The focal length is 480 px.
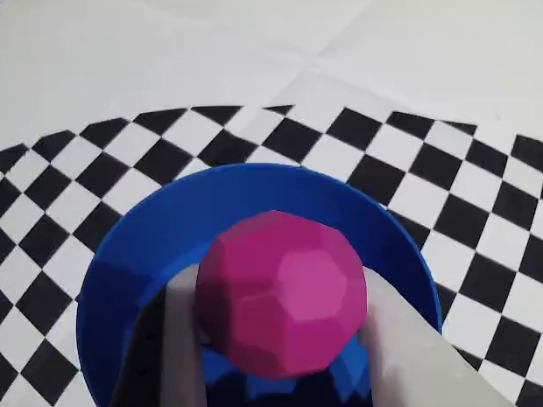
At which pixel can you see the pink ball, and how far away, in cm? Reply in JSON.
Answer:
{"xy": [281, 295], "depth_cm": 8.7}

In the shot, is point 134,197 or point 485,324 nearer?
point 485,324

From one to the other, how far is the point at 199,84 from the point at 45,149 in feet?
0.284

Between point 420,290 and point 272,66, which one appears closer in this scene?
point 420,290

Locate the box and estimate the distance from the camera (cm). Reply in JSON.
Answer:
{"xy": [251, 199], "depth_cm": 16.4}

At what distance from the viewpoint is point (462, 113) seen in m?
0.218

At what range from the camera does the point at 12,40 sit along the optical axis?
280 millimetres

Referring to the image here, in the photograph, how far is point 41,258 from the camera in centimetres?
17.7

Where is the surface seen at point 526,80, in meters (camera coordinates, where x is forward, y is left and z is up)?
(0.234, -0.146, 0.072)

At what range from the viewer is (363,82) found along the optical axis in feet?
0.758

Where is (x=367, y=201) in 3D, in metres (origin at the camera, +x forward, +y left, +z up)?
(0.142, -0.029, 0.001)

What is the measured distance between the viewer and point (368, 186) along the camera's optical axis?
0.194 metres

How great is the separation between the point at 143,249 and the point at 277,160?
73 mm

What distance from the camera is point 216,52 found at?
24.8cm

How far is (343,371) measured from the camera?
150mm

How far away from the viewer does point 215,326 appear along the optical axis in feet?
0.312

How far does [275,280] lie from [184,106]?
6.12 inches

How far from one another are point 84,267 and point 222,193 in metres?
0.066

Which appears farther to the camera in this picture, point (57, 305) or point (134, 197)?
point (134, 197)
